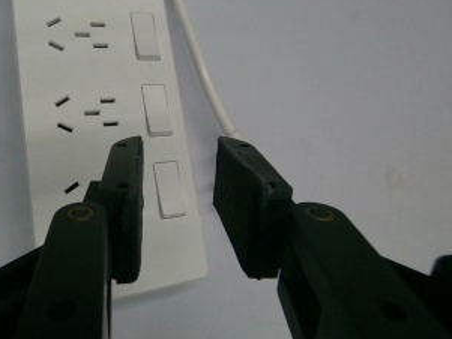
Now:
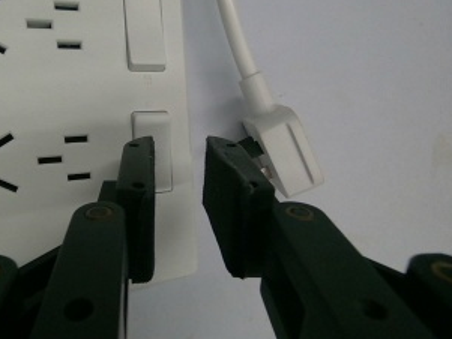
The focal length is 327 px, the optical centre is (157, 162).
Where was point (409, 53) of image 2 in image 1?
[350, 106]
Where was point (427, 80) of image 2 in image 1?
[369, 124]
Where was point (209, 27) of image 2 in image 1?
[199, 103]
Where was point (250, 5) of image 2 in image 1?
[225, 85]
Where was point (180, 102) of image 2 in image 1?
[184, 154]
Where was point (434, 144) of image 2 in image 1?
[386, 172]
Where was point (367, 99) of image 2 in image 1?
[324, 142]
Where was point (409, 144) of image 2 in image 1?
[365, 174]
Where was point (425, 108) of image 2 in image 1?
[372, 145]
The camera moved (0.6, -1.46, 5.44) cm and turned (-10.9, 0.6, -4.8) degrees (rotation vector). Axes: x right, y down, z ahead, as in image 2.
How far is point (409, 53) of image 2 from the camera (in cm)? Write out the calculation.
In image 1: (350, 106)
Lens distortion: small
Without the rotation = (350, 106) rotated by (10.9, -0.6, 4.8) degrees = (361, 57)
Disparity in x = 361 - 409 = -48 px
Pixels from centre = 361 - 157 = 204 px
Depth = (focal length × move right - pixels from centre × move ahead) / disparity = (327 × 0.6 - 204 × 5.44) / (-48) = (196.2 - 1109.76) / (-48) = -913.56 / (-48) = 19.0 cm
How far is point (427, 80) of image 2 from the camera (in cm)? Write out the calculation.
In image 1: (369, 124)
Lens distortion: small
Without the rotation = (369, 124) rotated by (10.9, -0.6, 4.8) degrees = (377, 78)
Disparity in x = 377 - 427 = -50 px
Pixels from centre = 377 - 157 = 220 px
Depth = (focal length × move right - pixels from centre × move ahead) / disparity = (327 × 0.6 - 220 × 5.44) / (-50) = (196.2 - 1196.8) / (-50) = -1000.6 / (-50) = 20.0 cm
